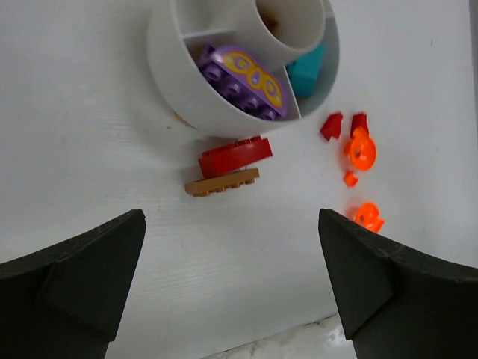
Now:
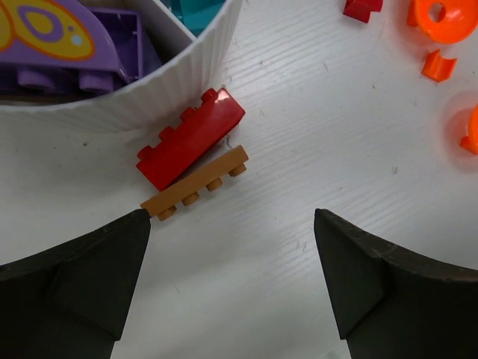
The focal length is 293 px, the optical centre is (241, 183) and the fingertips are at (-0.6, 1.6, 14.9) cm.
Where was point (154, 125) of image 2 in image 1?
[213, 138]
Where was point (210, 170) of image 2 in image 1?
[238, 176]
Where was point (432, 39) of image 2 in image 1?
[353, 164]
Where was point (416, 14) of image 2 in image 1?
[350, 149]
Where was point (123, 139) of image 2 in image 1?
[193, 137]
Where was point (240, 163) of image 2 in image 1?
[252, 178]
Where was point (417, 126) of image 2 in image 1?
[334, 204]
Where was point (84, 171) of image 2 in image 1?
[160, 143]
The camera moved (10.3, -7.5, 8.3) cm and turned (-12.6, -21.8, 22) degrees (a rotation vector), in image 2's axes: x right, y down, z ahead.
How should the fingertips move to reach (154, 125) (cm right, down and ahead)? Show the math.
In image 1: (213, 138)
Lens distortion: small
With the camera's turn undone = (213, 138) rotated by (12.6, 21.8, -22) degrees = (296, 60)
Parallax in x = 296 − 154 = 142 px
Pixels from centre = 296 − 241 = 55 px
Depth = (focal length × move right − pixels from centre × move ahead) / parallax = (293 × 10.3 − 55 × 8.3) / 142 = (3017.9 − 456.5) / 142 = 2561.4 / 142 = 18.0 cm
Right of the camera = (x − centre x) × depth / focal length = (154 − 241) × 18.0 / 293 = -5.3 cm
Down from the camera = (y − centre y) × depth / focal length = (125 − 183) × 18.0 / 293 = -3.6 cm
From the fingertips = (right, down, depth) − fingertips = (-5.3, -3.6, 18.0) − (-0.6, 1.6, 14.9) = (-4.7, -5.2, 3.1) cm
Would closing now pinch that exact spot? no
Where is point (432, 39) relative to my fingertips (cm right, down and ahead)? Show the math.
In image 1: (353, 164)
Lens distortion: small
With the camera's turn undone = (353, 164) rotated by (12.6, 21.8, -22) degrees = (485, 2)
Parallax in x = 485 − 432 = 53 px
Pixels from centre = 485 − 241 = 244 px
Depth = (focal length × move right − pixels from centre × move ahead) / parallax = (293 × 10.3 − 244 × 8.3) / 53 = (3017.9 − 2025.2) / 53 = 992.7 / 53 = 18.7 cm
Right of the camera ≈ 12.4 cm
Down from the camera ≈ -9.3 cm
From the fingertips = (right, down, depth) − fingertips = (12.4, -9.3, 18.7) − (-0.6, 1.6, 14.9) = (13.0, -10.9, 3.8) cm
Would closing now pinch that exact spot? no
